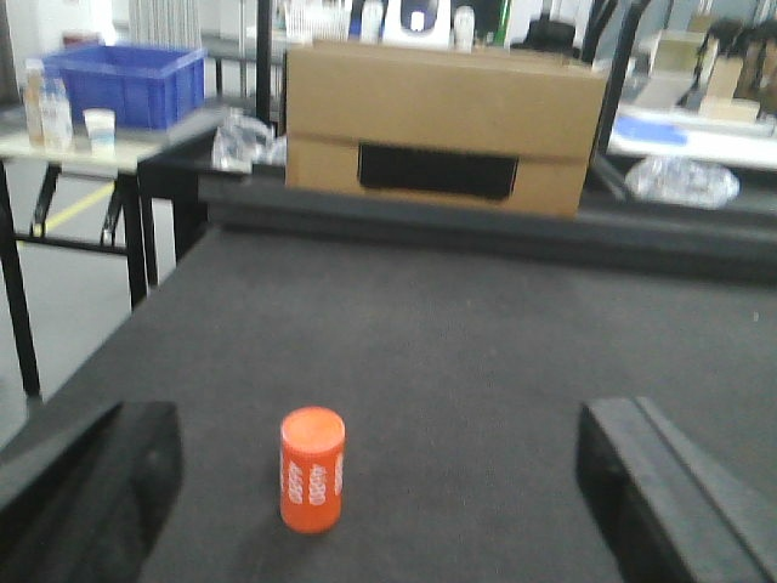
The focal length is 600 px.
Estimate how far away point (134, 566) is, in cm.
9.3
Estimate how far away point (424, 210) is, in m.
0.89
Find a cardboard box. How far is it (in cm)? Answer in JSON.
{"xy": [442, 128], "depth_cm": 86.4}
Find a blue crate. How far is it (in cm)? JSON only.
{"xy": [128, 84], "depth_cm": 138.4}
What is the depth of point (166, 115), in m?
1.45
